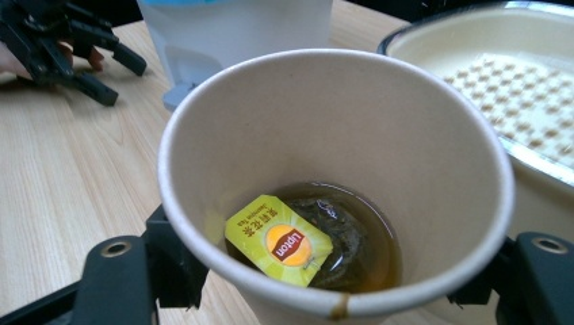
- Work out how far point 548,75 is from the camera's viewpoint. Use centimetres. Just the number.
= 16.8
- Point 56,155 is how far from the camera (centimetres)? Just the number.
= 28.5
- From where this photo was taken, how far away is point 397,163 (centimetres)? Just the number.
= 10.0
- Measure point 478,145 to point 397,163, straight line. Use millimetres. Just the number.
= 32
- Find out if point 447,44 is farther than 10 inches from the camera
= Nope.
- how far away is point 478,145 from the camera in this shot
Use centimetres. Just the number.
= 7.0
